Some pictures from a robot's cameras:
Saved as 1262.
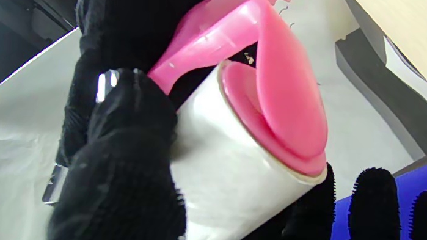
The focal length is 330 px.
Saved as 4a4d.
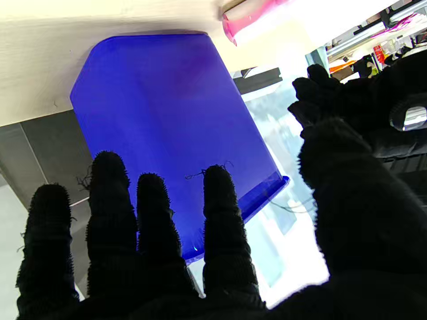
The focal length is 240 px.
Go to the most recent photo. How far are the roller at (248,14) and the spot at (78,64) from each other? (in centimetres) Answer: About 21.3 cm.
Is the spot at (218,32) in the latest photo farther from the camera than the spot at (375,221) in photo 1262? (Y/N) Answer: Y.
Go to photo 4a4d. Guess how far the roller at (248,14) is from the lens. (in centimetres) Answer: About 30.0 cm.
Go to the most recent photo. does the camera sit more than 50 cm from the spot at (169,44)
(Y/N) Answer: N.
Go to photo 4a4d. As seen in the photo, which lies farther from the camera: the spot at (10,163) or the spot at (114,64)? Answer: The spot at (10,163).
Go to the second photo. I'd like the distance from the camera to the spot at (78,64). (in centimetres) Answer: About 27.4 cm.
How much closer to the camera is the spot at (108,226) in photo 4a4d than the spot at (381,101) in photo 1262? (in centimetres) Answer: 54.3 cm.
